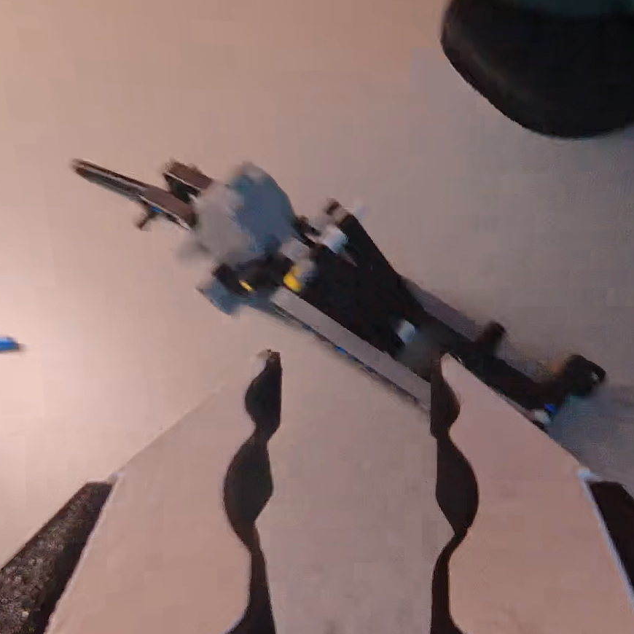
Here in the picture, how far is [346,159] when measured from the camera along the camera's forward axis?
312 millimetres

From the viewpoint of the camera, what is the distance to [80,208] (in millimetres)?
315

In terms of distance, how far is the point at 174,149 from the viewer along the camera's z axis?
330 mm

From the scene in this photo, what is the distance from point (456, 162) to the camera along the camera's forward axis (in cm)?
30.3

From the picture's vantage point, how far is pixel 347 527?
0.695 feet

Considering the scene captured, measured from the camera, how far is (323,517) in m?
0.215

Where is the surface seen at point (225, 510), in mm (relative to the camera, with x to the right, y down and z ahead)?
(-14, 30, 86)

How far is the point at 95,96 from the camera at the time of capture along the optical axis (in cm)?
35.7

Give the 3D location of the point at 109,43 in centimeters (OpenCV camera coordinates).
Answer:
(-11.4, -14.8, 38.0)

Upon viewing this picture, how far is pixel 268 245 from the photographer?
24.1cm

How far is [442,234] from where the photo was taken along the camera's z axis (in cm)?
28.1

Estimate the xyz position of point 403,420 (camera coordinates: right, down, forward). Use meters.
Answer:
(0.036, 0.044, 0.233)
